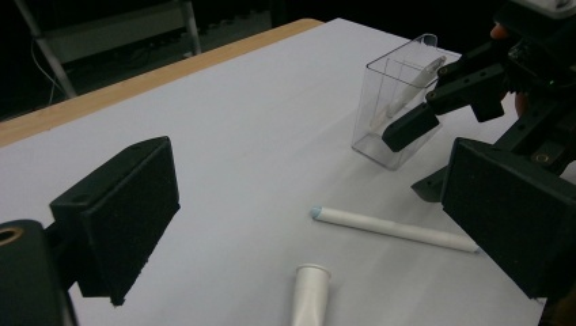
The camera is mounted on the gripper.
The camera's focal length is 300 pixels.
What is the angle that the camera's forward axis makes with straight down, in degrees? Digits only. 46
